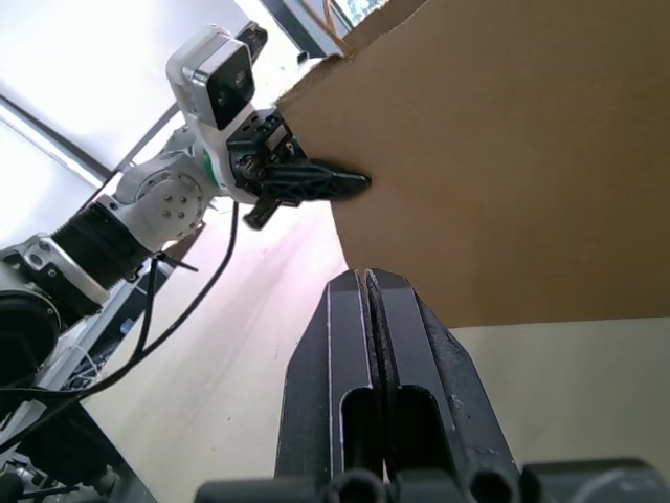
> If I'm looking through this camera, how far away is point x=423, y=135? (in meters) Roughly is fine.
Roughly 0.18 meters.
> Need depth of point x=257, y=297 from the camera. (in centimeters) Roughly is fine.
Approximately 43 centimeters.
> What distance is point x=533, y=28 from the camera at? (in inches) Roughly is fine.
Around 5 inches.
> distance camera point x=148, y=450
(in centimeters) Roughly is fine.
Approximately 37 centimeters.
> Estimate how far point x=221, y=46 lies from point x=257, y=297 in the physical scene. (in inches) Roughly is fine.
About 10 inches apart.
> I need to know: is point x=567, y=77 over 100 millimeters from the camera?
yes
